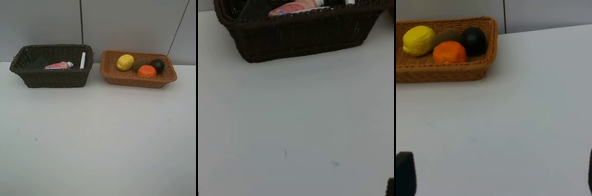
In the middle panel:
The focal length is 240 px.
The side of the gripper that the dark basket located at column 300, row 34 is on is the right.
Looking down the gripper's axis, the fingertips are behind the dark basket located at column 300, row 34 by 41.7 centimetres.
